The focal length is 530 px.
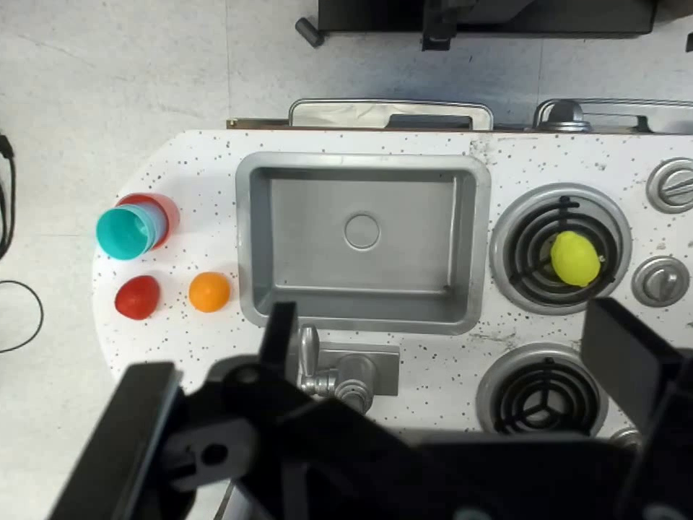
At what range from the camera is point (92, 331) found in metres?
1.21

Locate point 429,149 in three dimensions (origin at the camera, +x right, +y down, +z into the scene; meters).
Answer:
(0.081, -0.108, 0.513)

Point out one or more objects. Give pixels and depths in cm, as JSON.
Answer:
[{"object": "faucet", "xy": [353, 373], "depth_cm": 52.0}, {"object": "red round toy", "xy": [138, 296], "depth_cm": 54.4}, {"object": "yellow lemon", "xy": [575, 258], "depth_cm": 48.4}]

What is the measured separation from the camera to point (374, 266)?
60.8 cm

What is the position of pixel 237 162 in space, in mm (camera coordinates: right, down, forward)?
(-108, -98, 529)

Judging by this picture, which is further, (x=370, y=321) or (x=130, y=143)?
(x=130, y=143)

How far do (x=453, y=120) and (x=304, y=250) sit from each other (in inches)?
9.02

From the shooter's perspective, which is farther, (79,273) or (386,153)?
(79,273)

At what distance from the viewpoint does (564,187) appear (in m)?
0.50

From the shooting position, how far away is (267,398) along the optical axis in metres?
0.11

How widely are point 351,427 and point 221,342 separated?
507 millimetres

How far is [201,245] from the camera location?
0.55 metres

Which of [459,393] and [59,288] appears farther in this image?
[59,288]

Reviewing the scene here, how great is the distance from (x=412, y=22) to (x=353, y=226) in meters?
0.57

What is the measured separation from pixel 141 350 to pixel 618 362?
21.31 inches

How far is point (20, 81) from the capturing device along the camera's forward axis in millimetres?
1088

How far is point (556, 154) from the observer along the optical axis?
0.50m

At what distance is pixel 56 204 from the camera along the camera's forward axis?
1146 millimetres
